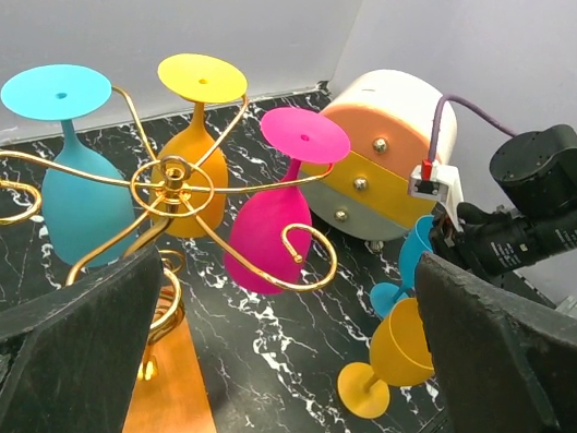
Query: Depth to the rack seen at [173, 175], please. Report lengths in m.
Result: Around 0.295 m.
Query: For this image, is the camera closer to point [243, 223] or not, when compared with point [123, 277]?
Result: Nope.
Query: What distance separates point [23, 278] from the camera? Report lengths in m.
Result: Around 0.551 m.
Query: Find the distance between point [533, 239] and the camera. Report lengths in m.
Result: Around 0.394 m.
Query: Which lies at the greater depth: point [11, 353] or point [472, 417]?
Result: Point [472, 417].
Query: Determine the distance from the rack seen at [173, 175] to point [11, 353]. Report lengths in m.
Result: Around 0.230 m.
Query: What is the depth value of point [235, 412]? Report lengths in m.
Result: Around 0.514 m.
Query: how far is it point [235, 412] to point [472, 417]
Report lengths in m.
Result: Around 0.465 m.
